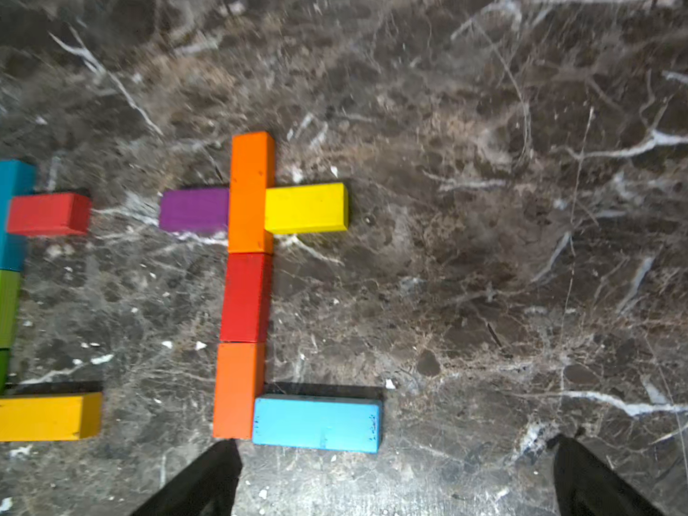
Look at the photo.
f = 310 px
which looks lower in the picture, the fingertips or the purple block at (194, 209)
The fingertips are lower in the picture.
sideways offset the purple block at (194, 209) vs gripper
Approximately 15.4 centimeters to the left.
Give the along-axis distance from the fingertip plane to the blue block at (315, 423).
8.3 centimeters from the fingertips.
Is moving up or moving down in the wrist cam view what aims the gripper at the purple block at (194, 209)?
Up, in its own frame.
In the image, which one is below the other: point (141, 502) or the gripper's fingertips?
Point (141, 502) appears below the gripper's fingertips in the image.
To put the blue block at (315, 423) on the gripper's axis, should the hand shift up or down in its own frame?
Move the gripper down.
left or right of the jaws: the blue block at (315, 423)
The blue block at (315, 423)? left.
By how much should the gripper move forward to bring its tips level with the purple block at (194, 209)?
17.4 centimeters or so.
